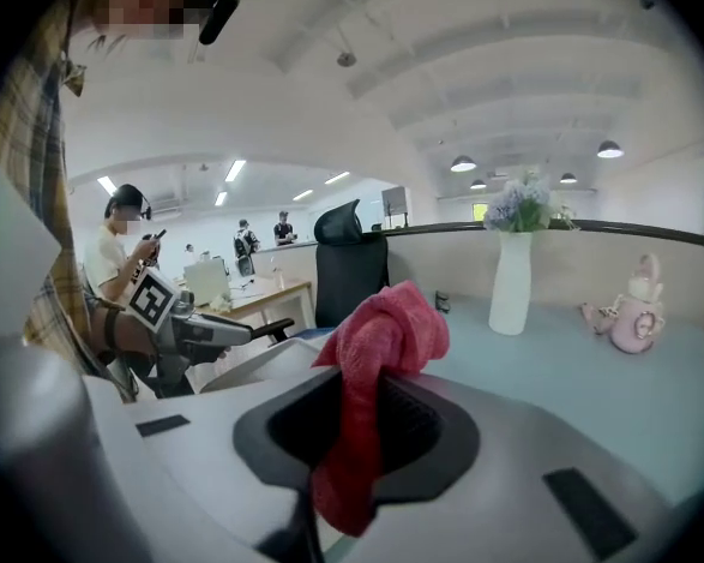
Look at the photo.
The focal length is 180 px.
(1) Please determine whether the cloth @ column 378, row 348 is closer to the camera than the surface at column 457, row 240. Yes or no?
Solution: Yes.
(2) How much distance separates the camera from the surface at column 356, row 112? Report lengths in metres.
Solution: 2.652
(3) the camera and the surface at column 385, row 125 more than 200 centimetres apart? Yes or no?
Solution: Yes.
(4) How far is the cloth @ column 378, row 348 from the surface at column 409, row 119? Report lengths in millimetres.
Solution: 4532
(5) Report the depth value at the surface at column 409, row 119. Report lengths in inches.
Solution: 112.9
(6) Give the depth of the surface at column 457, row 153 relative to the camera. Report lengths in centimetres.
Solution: 349.9
